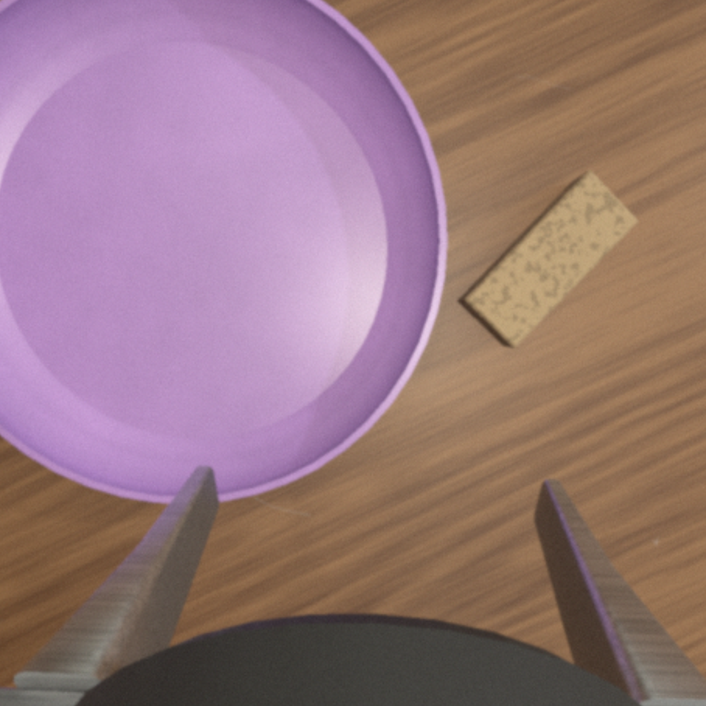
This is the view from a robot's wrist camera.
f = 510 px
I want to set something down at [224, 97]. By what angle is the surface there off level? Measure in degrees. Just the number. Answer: 0
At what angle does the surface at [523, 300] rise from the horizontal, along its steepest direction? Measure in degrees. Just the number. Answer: 0
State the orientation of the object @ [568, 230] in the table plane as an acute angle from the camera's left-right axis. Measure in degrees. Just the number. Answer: 46
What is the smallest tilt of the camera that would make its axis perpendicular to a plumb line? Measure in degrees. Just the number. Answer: 86
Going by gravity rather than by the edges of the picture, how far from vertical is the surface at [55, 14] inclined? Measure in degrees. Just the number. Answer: 43
